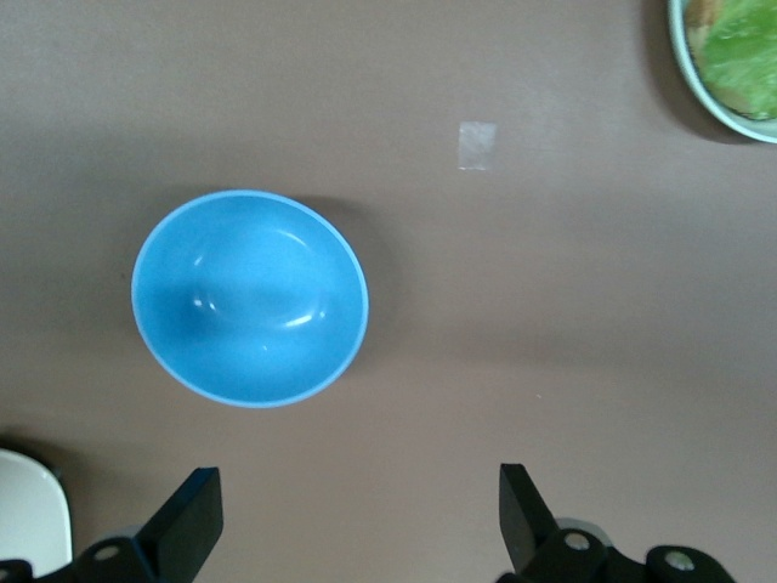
Q: Could you tell me the width of the blue bowl?
A. 3 cm B. 7 cm C. 13 cm
A: C
